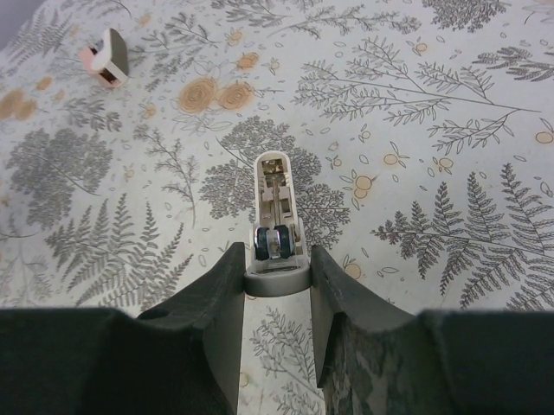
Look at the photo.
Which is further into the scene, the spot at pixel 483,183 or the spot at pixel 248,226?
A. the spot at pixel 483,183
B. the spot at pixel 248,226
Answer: B
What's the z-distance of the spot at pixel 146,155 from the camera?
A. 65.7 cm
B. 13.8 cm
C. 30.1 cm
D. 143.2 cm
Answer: C
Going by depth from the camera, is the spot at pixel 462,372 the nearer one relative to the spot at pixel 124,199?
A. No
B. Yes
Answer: B
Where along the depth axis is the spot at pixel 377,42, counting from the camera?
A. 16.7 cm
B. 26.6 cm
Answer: B
